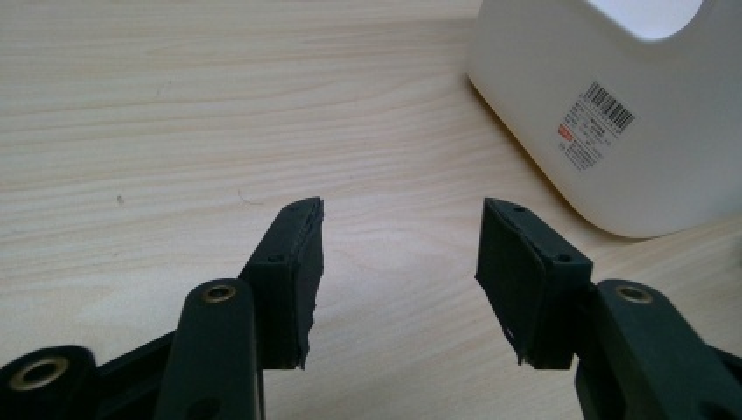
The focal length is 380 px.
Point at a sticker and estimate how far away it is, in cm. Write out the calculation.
Pixel: (599, 118)
Opposite edges: (567, 154), (615, 99)
Size in pixels = √((615 − 567)² + (154 − 99)²) = 73 px
Actual size ≈ 3.3 cm
Depth = focal length × actual size / size in pixels = 380 × 3.3 / 73 = 17.2 cm
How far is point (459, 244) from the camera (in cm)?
17.9
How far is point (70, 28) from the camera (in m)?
0.237
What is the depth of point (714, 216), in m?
0.181
